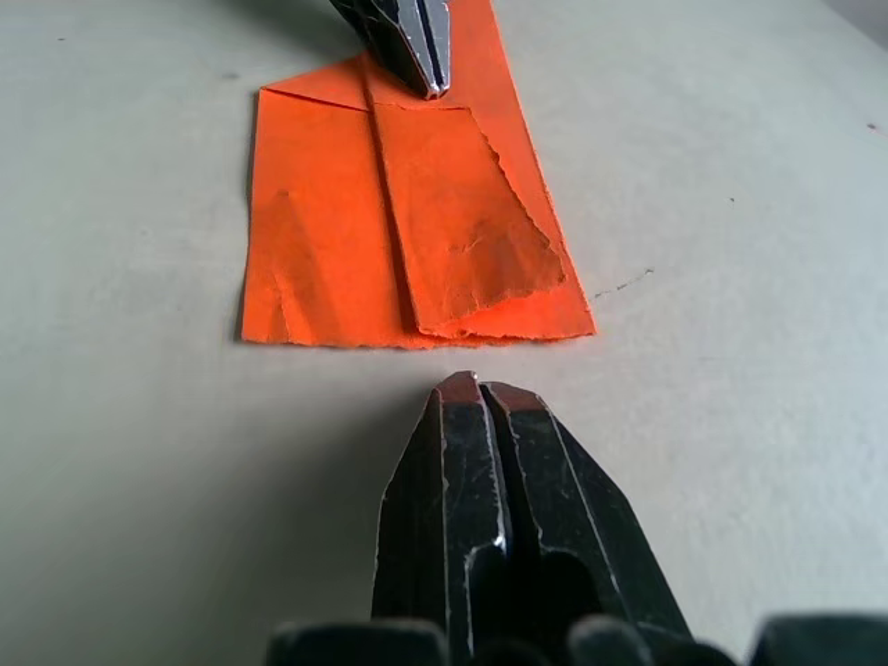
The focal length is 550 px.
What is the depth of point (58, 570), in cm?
8.2
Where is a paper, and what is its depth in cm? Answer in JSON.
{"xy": [405, 229], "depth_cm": 12.7}
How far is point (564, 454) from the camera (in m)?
0.07
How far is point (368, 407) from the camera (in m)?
0.10
